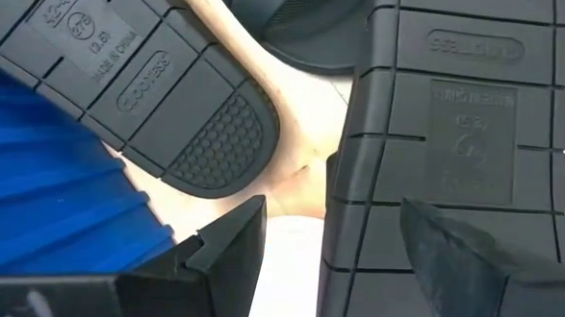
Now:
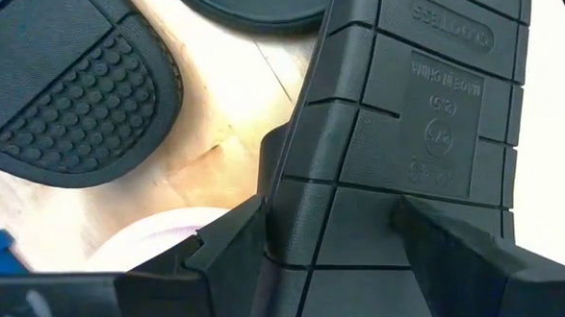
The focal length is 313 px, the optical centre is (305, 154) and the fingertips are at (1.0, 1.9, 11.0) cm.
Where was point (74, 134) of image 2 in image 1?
[211, 163]
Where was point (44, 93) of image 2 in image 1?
[195, 138]
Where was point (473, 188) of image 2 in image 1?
[516, 195]
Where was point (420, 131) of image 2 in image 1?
[449, 148]
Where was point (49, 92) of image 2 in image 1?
[198, 137]
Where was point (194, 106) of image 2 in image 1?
[288, 137]
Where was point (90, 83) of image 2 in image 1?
[221, 129]
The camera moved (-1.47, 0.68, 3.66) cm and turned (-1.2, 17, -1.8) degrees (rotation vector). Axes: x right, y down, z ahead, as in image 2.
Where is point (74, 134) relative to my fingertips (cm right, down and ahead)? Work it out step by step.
Same point in image 1: (211, 163)
Lens distortion: small, but the shift is too small to rely on once the turn is undone
Depth by eye ≈ 11.9 cm
Right of the camera = (x − centre x) × depth / focal length = (74 − 305) × 11.9 / 313 = -8.8 cm
Down from the camera = (y − centre y) × depth / focal length = (134 − 154) × 11.9 / 313 = -0.8 cm
Offset = (right, down, depth) − fingertips = (-8.8, -0.8, 11.9) − (1.0, 1.9, 11.0) = (-9.8, -2.7, 0.9) cm
Is that point where the fingertips would close? no
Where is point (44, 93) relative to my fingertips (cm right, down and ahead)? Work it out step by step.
Same point in image 1: (195, 138)
Lens distortion: small, but the shift is too small to rely on once the turn is undone
Depth by eye ≈ 11.3 cm
Right of the camera ≈ -9.6 cm
Down from the camera ≈ -2.2 cm
Offset = (right, down, depth) − fingertips = (-9.6, -2.2, 11.3) − (1.0, 1.9, 11.0) = (-10.6, -4.1, 0.3) cm
Is that point where the fingertips would close? no
